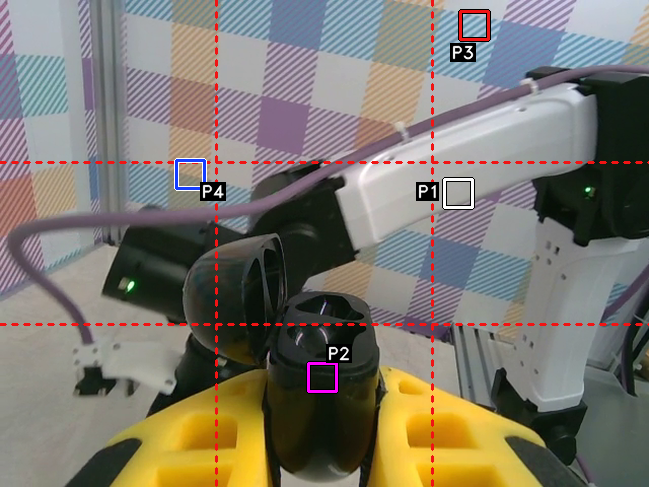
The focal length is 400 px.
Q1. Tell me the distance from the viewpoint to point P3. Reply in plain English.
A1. The camera sees point P3 at a depth of 59.0 centimetres.

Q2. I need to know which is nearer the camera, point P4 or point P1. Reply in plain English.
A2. Of point P4 and point P1, nearest the camera position is point P1.

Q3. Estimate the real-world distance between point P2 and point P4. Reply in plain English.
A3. The segment joining point P2 and point P4 has a length of 78.7 centimetres.

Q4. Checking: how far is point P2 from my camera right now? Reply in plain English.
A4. Measured from the camera, point P2 is 6.2 centimetres away.

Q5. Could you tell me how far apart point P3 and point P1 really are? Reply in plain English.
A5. Taking depth into account, point P3 and point P1 are 45.4 centimetres apart.

